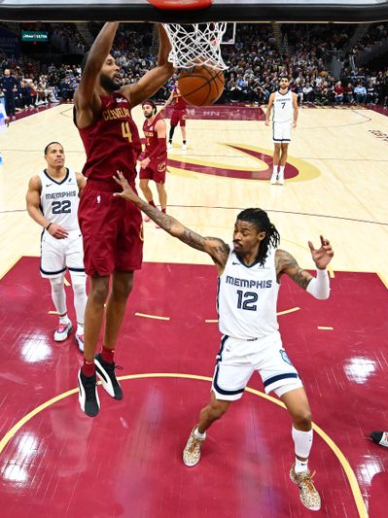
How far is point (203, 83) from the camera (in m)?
3.842
